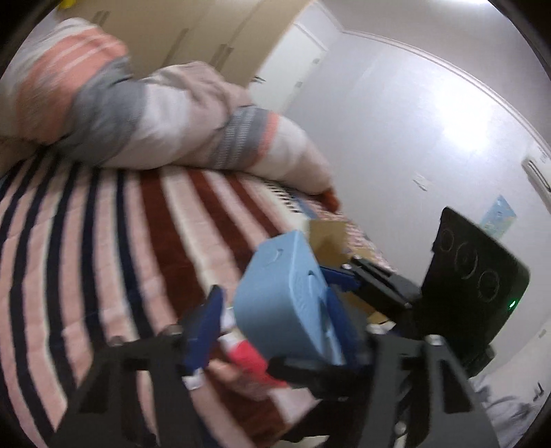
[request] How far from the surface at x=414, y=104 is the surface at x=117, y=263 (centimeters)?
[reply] Roughly 260.5 centimeters.
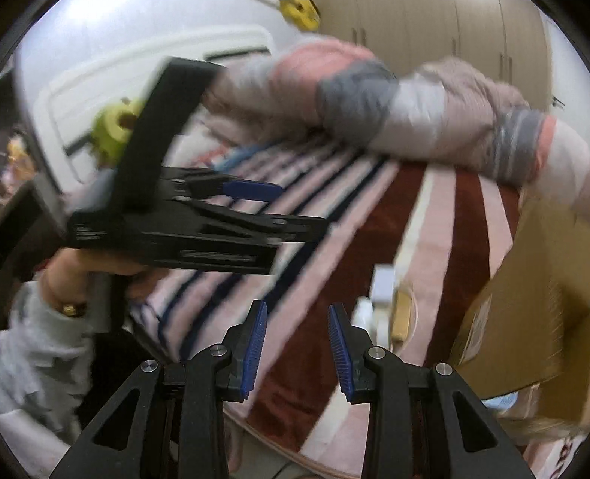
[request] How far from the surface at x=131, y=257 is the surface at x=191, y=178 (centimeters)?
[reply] Roughly 9.5 centimeters.
